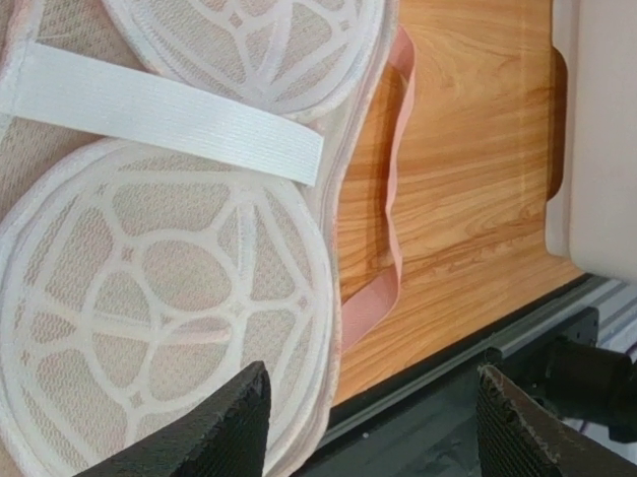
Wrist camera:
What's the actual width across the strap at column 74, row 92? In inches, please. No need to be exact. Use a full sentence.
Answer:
The estimated width of the strap at column 74, row 92 is 1 inch.
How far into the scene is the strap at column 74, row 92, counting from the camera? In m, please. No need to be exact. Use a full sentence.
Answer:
The strap at column 74, row 92 appears at a camera distance of 0.21 meters.
